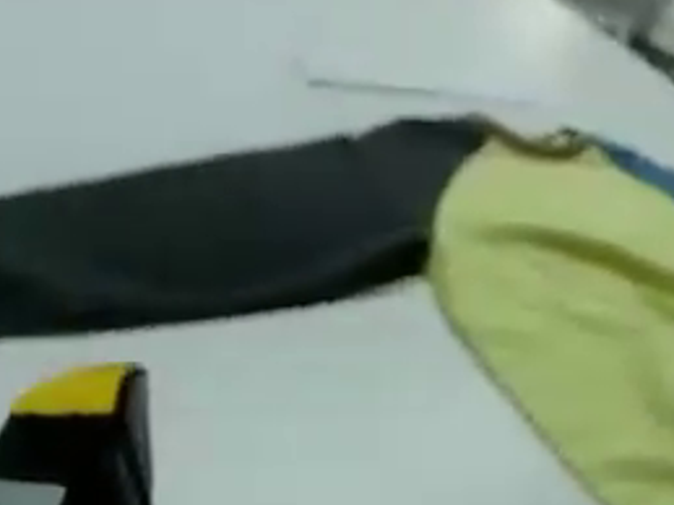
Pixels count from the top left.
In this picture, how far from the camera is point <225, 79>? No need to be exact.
approximately 42 cm
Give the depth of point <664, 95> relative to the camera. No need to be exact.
approximately 76 cm
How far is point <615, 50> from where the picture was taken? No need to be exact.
approximately 89 cm
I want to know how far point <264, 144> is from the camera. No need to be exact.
approximately 37 cm
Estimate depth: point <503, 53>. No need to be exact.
approximately 67 cm
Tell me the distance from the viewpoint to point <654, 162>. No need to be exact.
approximately 52 cm
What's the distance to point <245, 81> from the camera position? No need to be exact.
approximately 43 cm
